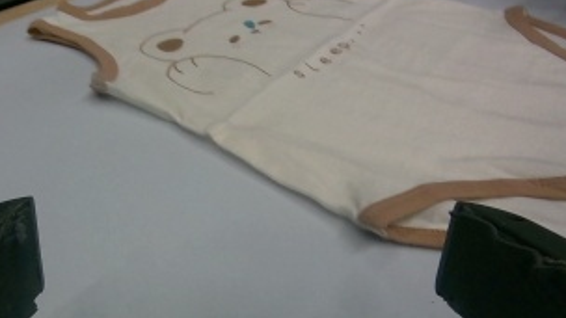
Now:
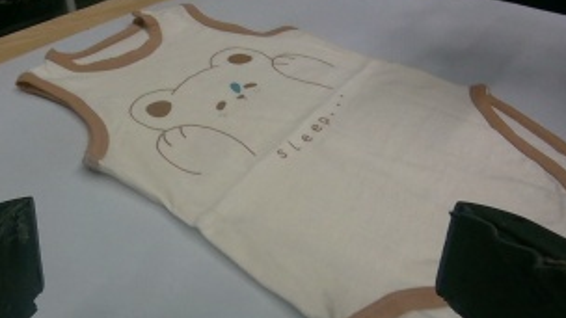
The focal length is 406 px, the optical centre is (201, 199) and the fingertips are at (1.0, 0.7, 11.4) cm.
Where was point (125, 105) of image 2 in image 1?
[136, 43]
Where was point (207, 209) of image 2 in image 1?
[219, 120]
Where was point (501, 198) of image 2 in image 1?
[547, 100]
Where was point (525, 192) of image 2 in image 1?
out of view
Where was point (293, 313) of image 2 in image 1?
[313, 206]
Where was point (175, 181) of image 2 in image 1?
[185, 99]
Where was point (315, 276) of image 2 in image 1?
[338, 171]
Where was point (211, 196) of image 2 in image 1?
[223, 110]
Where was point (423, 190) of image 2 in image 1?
[457, 98]
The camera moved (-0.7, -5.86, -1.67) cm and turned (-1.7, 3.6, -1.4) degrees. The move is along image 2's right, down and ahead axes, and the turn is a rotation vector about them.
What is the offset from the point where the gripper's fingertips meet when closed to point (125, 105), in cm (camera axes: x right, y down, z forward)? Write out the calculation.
In image 1: (136, 43)
Lens distortion: small
Without the rotation = (136, 43) rotated by (1.7, -3.6, 1.4) degrees = (113, 25)
Shift in y = 25 - 105 = -80 px
Pixels from centre = 25 - 199 = -174 px
Depth = (focal length · move down - pixels from centre · move ahead) / shift = (406 · (-5.86) - (-174) · (-1.67)) / (-80) = (-2379.16 - 290.58) / (-80) = -2669.74 / (-80) = 33.4 cm
Right of the camera = (x - centre x) · depth / focal length = (125 - 201) · 33.4 / 406 = -6.3 cm
Down from the camera = (y - centre y) · depth / focal length = (105 - 199) · 33.4 / 406 = -7.7 cm
From the fingertips = (right, down, depth) - fingertips = (-6.3, -7.7, 33.4) - (1.0, 0.7, 11.4) = (-7.3, -8.4, 22.0) cm
If I closed now, would that point be between the fingertips? no
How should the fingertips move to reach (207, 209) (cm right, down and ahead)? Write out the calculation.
In image 1: (219, 120)
Lens distortion: small
Without the rotation = (219, 120) rotated by (1.7, -3.6, 1.4) degrees = (196, 108)
Shift in y = 108 - 209 = -101 px
Pixels from centre = 108 - 199 = -91 px
Depth = (focal length · move down - pixels from centre · move ahead) / shift = (406 · (-5.86) - (-91) · (-1.67)) / (-101) = (-2379.16 - 151.97) / (-101) = -2531.13 / (-101) = 25.1 cm
Right of the camera = (x - centre x) · depth / focal length = (207 - 201) · 25.1 / 406 = 0.4 cm
Down from the camera = (y - centre y) · depth / focal length = (209 - 199) · 25.1 / 406 = 0.6 cm
From the fingertips = (right, down, depth) - fingertips = (0.4, 0.6, 25.1) - (1.0, 0.7, 11.4) = (-0.6, -0.1, 13.7) cm
If I closed now, would that point be between the fingertips? no
